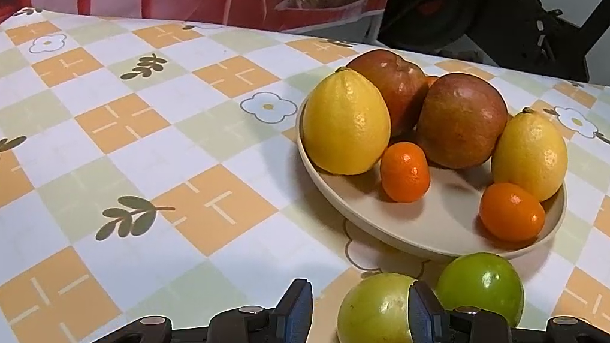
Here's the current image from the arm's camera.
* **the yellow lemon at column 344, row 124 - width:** 5.7 cm
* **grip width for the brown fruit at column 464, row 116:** 5.6 cm
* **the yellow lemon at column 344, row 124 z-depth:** 26.3 cm
